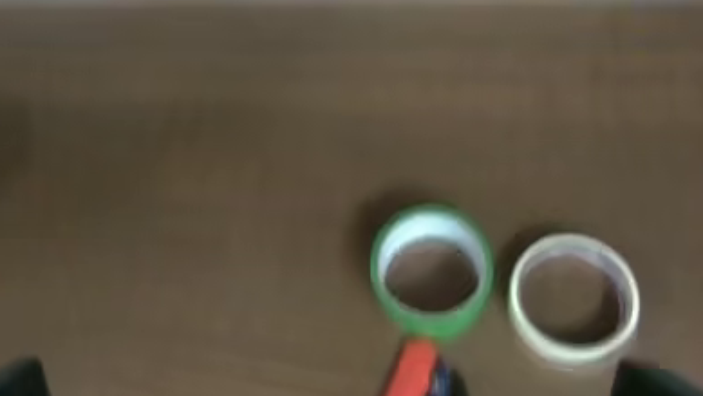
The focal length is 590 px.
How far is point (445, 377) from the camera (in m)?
0.440
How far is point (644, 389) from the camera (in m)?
0.086
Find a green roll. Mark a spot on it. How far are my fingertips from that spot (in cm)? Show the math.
Where the fingertips would meet: at (335, 387), depth: about 9.5 cm
Green roll: at (427, 225), depth: about 46.8 cm
Forward = object depth - fingertip depth = 46.8 - 9.5 = 37.3 cm
Right of the fingertips: about 7.3 cm
Down from the fingertips: about 0.8 cm
Distance = sqrt(forward^2 + right^2 + down^2) = sqrt(37.3^2 + 7.3^2 + 0.8^2) = 38.0 cm
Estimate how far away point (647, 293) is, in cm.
44.8
